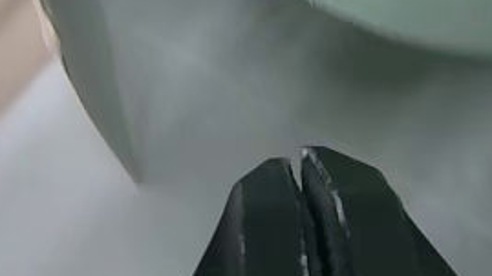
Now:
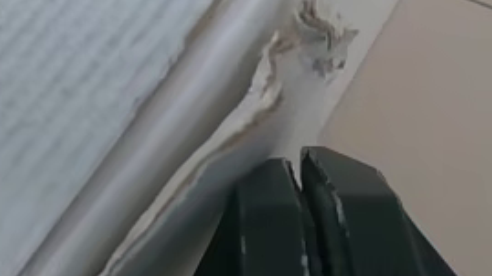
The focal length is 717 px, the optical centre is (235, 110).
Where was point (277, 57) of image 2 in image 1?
out of view
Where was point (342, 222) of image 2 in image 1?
on the gripper
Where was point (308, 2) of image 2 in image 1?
out of view
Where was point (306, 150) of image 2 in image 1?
on the gripper
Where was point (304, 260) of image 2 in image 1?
on the gripper
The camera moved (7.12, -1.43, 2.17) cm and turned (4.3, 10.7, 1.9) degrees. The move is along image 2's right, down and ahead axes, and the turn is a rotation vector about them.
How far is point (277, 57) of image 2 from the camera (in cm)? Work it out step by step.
Same point in image 1: out of view, so can't triangulate
Estimated depth ~ 8.8 cm
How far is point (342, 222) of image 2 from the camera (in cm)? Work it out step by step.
Same point in image 1: it moves with the camera, so can't triangulate
Estimated depth ~ 7.6 cm
